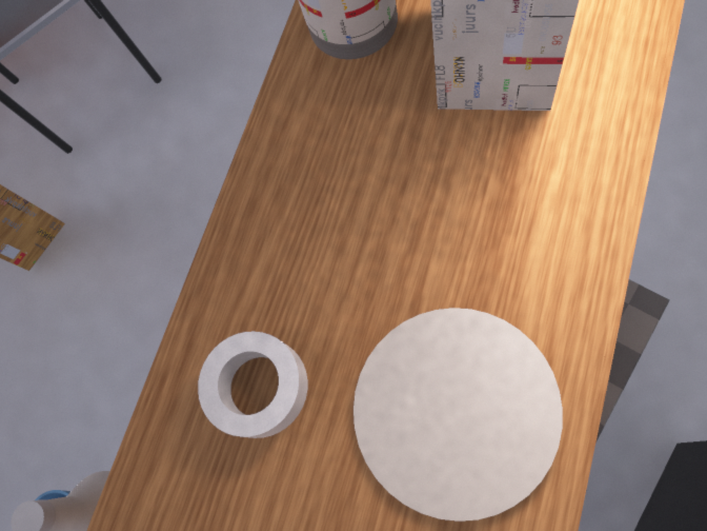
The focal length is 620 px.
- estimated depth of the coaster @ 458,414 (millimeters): 312
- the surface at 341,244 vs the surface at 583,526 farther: surface at 583,526
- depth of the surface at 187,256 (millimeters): 1958
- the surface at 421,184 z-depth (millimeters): 356
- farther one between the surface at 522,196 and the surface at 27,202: surface at 27,202
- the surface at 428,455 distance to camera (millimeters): 308
